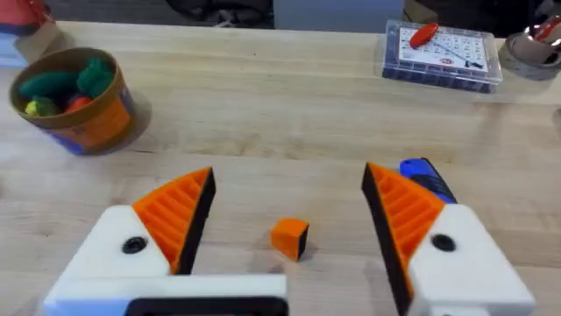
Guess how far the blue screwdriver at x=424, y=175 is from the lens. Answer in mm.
Maybe 423mm.
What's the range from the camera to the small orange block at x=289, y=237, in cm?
Depth: 33.8cm.
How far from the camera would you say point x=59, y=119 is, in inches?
Roughly 15.7in from the viewpoint.
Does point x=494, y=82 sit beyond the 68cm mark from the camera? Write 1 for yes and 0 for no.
0
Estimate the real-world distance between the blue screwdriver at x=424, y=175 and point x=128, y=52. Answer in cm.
approx 56.7cm
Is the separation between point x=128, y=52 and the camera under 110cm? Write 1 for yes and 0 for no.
1
